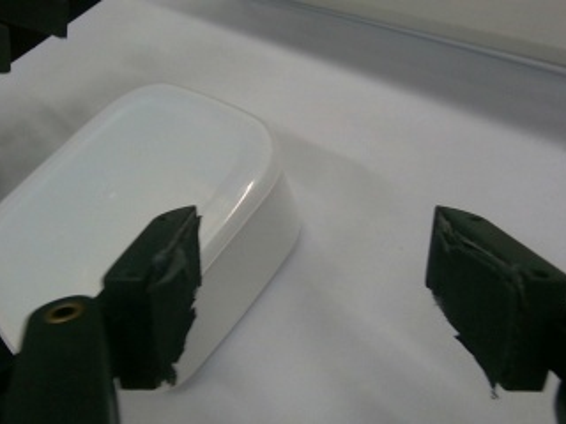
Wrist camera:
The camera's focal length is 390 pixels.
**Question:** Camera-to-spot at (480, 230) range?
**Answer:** 8.0 cm

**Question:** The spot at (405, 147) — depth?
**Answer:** 21.3 cm

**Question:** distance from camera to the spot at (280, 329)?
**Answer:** 17.9 cm

